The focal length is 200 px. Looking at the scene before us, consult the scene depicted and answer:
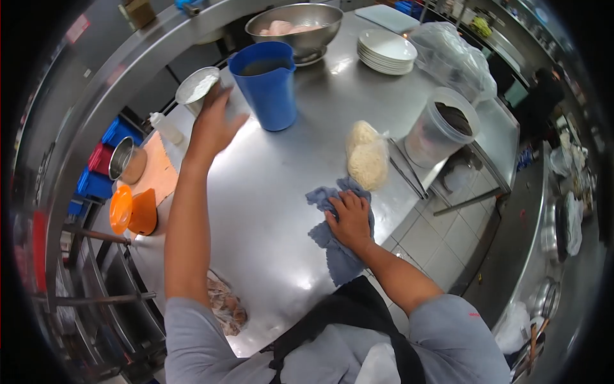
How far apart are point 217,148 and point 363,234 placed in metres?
0.390

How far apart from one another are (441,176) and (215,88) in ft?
4.810

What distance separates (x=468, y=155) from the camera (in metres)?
1.040

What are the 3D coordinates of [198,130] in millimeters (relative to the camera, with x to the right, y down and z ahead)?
(-189, -111, 277)

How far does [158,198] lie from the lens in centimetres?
59.1

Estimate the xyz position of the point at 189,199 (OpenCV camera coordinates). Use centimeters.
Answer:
(-19.5, 0.4, 27.1)

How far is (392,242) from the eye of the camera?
1353mm

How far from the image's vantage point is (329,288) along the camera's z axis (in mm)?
489

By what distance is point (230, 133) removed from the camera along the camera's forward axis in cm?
30.3

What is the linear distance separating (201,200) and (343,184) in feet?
1.263

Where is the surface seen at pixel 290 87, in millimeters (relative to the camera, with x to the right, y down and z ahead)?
(-59, -295, 474)

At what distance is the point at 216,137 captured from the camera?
282 mm

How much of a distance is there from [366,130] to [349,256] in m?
0.343

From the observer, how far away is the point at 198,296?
259mm

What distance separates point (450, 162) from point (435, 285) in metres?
1.210

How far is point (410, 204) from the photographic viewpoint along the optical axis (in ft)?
1.781

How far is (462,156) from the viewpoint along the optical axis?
105.2 cm

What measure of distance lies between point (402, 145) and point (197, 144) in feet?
1.895
